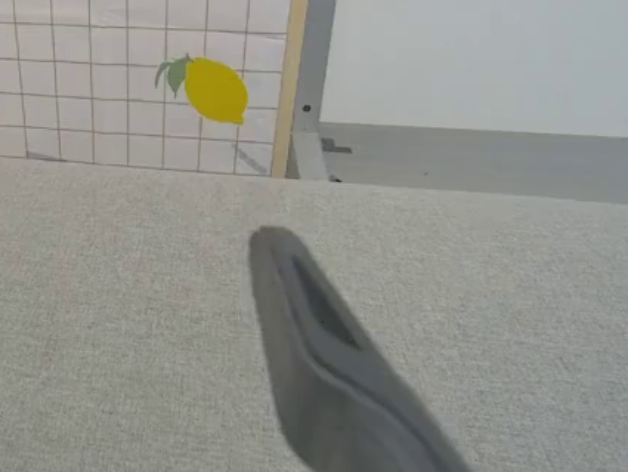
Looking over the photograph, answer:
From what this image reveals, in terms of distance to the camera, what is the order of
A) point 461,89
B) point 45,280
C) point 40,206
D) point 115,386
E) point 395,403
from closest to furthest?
point 395,403 < point 115,386 < point 45,280 < point 40,206 < point 461,89

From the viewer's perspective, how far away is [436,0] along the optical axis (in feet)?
3.625

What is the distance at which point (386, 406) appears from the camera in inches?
3.34

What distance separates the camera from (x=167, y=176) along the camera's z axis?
45.6cm

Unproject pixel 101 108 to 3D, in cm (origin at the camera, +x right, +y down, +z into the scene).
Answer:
(-27.7, -17.1, 95.0)

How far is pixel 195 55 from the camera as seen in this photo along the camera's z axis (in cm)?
91.8

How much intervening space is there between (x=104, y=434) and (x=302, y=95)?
3.023 feet

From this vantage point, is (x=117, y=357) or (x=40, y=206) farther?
(x=40, y=206)

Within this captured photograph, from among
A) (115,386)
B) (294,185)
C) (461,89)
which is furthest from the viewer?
(461,89)

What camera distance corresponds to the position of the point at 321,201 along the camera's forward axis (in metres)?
0.456

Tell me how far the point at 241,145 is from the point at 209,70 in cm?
11.8

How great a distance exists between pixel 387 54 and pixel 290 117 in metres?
0.245

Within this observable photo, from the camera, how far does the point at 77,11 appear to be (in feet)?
2.848

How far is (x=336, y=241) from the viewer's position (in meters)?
0.417

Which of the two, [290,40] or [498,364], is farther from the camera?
[290,40]

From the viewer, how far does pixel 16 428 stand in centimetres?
26.9

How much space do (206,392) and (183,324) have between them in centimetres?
4.1

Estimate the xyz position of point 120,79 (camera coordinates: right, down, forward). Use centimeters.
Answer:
(-24.4, -20.5, 92.8)

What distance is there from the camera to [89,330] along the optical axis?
0.319 m

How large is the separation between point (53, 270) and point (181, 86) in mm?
628

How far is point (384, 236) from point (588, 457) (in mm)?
151

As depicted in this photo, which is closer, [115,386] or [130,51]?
[115,386]

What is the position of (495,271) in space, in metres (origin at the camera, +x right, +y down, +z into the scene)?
(0.087, 0.017, 0.416)
